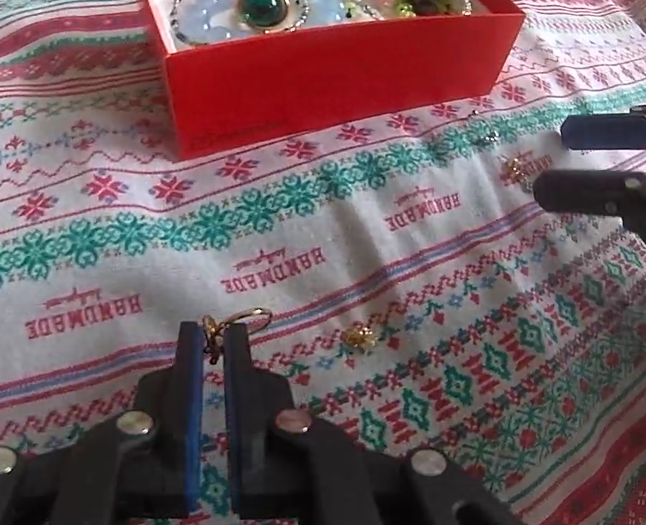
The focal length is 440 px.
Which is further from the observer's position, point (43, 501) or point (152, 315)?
point (152, 315)

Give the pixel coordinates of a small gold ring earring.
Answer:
(216, 329)

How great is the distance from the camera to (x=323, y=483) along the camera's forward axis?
67 millimetres

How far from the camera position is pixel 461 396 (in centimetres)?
14.6

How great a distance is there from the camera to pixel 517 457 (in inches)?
5.16

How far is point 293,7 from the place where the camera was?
0.166 m

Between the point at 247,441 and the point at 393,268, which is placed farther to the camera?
the point at 393,268

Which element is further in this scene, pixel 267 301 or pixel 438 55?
pixel 438 55

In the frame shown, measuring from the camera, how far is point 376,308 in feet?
0.517

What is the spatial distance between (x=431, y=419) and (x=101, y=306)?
4.62 inches

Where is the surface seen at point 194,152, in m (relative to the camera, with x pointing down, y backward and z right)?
(-0.046, -0.172, -0.052)

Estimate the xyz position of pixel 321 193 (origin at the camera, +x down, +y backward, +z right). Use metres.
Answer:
(-0.027, -0.172, 0.000)

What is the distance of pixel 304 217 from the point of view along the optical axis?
16.7cm

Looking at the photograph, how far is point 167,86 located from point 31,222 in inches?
2.74

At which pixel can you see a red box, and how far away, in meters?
(337,78), 0.169 meters

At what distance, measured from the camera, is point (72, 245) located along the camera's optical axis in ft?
0.426

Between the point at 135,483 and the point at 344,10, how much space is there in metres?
0.193

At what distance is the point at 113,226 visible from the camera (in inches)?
5.42

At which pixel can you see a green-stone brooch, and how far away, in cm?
(266, 8), 15.9 cm

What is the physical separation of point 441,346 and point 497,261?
0.047m
